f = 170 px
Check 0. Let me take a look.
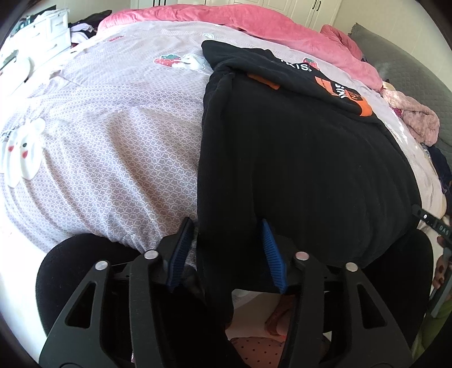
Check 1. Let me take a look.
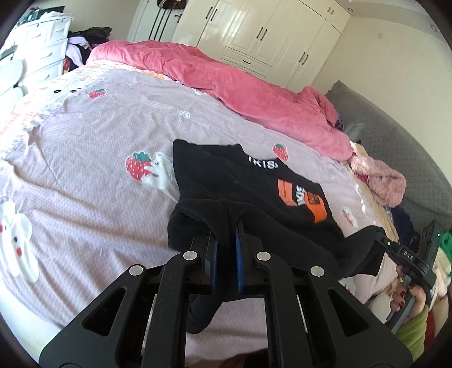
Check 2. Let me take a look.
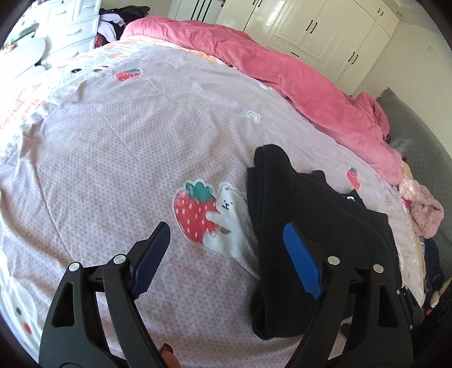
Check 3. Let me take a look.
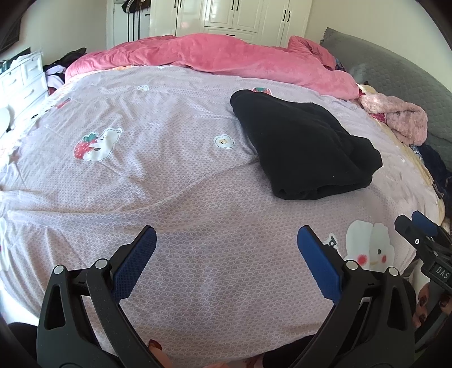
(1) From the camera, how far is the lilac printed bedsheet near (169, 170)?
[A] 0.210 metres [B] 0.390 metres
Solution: [A]
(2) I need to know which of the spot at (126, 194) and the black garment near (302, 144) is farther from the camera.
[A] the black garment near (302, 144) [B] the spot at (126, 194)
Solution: [A]
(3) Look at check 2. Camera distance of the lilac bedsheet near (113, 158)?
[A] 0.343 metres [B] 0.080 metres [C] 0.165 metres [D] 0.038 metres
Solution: [C]
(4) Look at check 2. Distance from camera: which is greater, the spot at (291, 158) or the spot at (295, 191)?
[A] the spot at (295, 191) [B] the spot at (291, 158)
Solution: [B]
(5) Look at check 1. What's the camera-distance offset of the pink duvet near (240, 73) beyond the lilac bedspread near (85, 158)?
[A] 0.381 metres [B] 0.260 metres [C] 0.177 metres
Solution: [A]
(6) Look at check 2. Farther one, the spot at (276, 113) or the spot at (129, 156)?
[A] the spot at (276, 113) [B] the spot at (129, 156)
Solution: [A]
